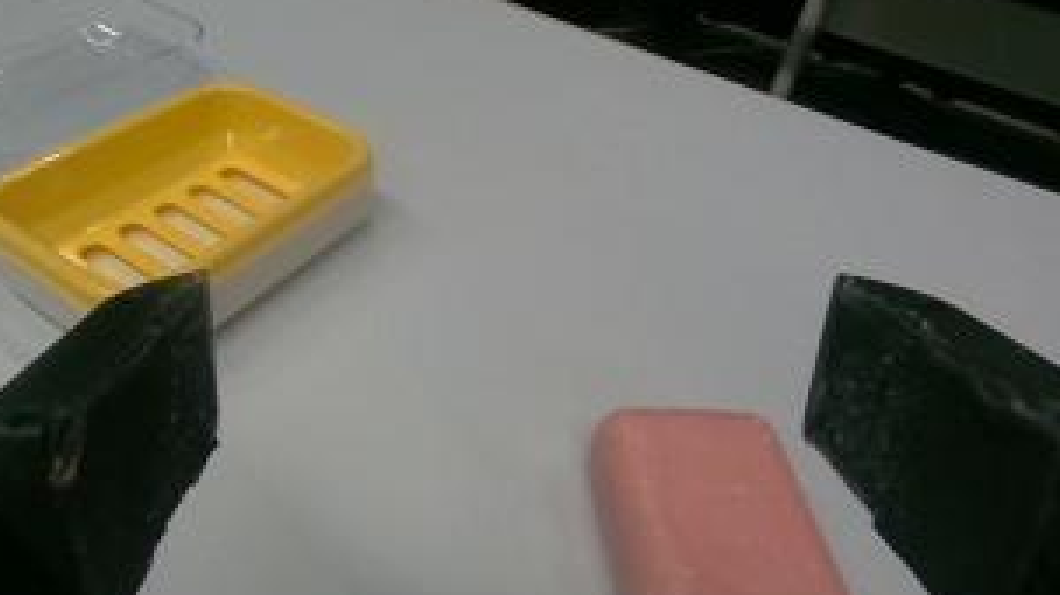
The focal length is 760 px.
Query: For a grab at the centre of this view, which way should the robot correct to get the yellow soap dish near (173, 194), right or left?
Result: left
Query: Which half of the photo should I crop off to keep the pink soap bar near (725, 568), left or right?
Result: left
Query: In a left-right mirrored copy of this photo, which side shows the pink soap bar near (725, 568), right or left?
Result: left
